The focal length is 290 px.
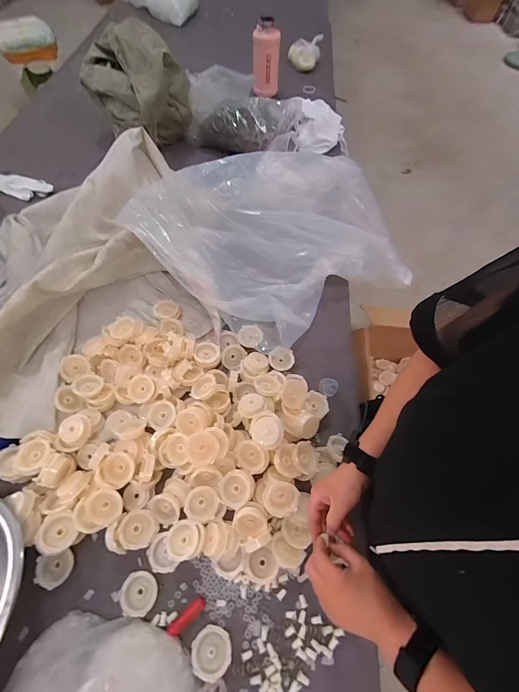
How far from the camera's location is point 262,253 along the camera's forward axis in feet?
2.30

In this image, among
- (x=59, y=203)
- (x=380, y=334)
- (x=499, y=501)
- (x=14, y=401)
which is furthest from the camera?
(x=380, y=334)

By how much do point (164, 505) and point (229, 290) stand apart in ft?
1.46

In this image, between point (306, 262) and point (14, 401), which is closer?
point (14, 401)

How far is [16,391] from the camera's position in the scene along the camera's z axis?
0.55 meters

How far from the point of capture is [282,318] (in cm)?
63.2

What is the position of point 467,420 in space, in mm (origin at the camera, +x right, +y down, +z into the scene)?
(249, 89, 352)

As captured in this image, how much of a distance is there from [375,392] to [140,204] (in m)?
1.08

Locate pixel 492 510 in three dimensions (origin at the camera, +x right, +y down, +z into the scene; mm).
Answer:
(252, 177, 319)

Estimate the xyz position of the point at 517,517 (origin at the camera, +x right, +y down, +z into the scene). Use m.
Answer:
(0.268, 0.178, 0.306)

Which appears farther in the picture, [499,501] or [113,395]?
[113,395]

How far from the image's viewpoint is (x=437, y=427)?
364mm

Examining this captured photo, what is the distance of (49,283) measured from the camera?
0.57 metres

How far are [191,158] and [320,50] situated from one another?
95.2cm

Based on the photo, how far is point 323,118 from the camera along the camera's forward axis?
3.431ft

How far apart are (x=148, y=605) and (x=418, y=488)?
437 mm

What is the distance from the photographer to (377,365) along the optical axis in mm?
1317

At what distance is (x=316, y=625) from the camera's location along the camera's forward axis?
0.45m

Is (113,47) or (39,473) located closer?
(39,473)

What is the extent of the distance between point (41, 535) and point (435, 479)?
22.19 inches

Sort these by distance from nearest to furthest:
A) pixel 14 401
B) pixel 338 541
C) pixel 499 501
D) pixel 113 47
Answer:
pixel 499 501 < pixel 338 541 < pixel 14 401 < pixel 113 47

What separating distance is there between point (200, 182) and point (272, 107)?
1.567 ft

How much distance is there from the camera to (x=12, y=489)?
0.51 meters
